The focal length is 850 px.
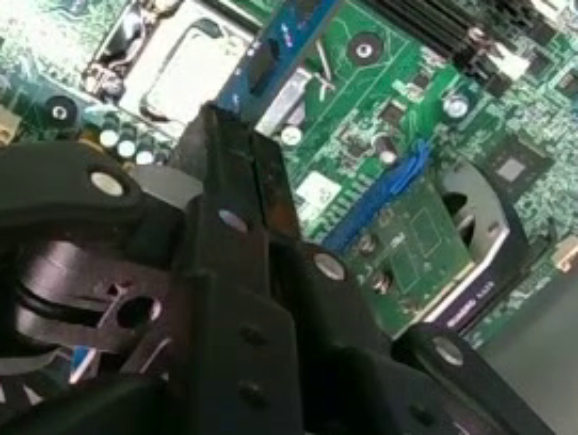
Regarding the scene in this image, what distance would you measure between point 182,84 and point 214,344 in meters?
0.202

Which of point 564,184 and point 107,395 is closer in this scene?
point 107,395

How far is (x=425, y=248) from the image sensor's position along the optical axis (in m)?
0.270

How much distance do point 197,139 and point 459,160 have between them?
17.0 cm

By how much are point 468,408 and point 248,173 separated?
0.056m

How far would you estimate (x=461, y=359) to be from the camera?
12.3 centimetres

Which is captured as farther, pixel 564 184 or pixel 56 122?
pixel 564 184

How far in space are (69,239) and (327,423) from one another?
0.039 metres

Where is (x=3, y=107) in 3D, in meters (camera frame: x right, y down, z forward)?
(-0.100, -0.038, 0.284)

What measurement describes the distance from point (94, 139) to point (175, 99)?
0.033 m

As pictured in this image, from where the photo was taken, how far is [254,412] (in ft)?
0.273

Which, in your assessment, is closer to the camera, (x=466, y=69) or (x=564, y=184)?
(x=466, y=69)

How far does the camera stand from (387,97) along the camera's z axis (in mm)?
297

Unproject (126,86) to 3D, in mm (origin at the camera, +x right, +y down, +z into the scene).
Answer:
(-55, -44, 280)

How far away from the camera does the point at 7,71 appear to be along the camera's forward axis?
27.8 cm

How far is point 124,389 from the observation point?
8.7cm

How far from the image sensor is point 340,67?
11.40 inches

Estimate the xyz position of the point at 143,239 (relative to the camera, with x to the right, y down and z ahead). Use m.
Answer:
(-0.021, 0.003, 0.119)

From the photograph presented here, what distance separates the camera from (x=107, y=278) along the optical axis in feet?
0.368

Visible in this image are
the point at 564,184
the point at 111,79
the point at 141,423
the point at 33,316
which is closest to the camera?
the point at 141,423

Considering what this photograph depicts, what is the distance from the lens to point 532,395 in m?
0.328

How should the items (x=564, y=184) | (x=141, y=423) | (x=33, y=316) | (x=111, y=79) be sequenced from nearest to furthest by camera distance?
(x=141, y=423) → (x=33, y=316) → (x=111, y=79) → (x=564, y=184)
